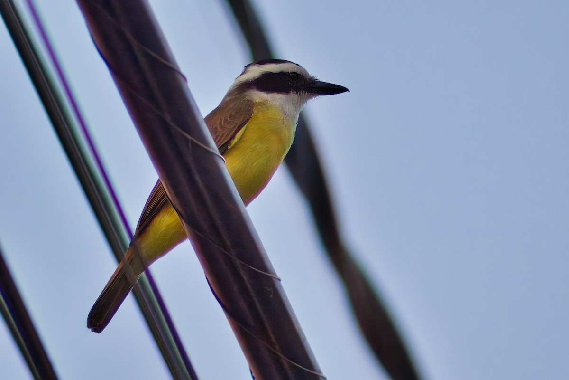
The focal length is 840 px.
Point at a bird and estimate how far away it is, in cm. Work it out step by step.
Pixel: (244, 155)
Edges: (87, 326), (303, 68)
Size in the image = √((303 - 87)² + (326 - 68)²) = 336 px
Physical size ≈ 21.0 cm
Depth = focal length × physical size / size in the image = 840 × 21.0 / 336 = 52.5 cm
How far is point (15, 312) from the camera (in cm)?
36.3
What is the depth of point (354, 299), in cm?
41.5
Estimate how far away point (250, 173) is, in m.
0.514
